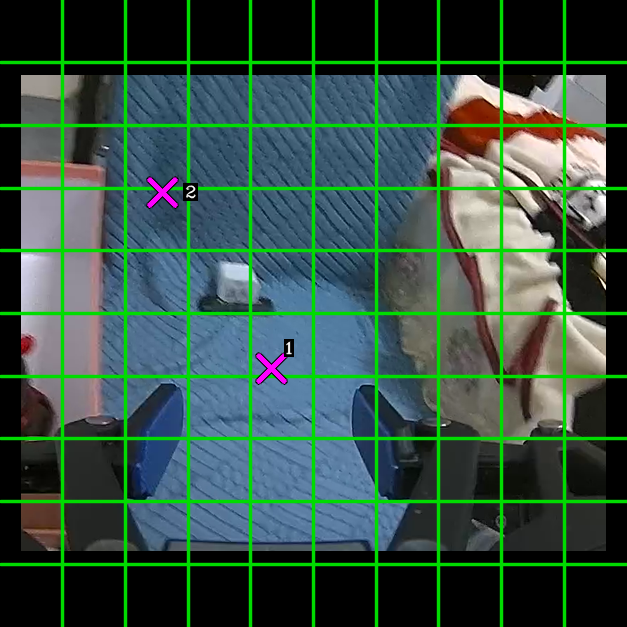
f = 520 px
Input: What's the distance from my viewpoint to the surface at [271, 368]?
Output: 53.5 cm
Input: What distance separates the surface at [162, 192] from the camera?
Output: 53.7 cm
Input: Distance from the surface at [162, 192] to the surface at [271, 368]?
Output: 22.0 cm
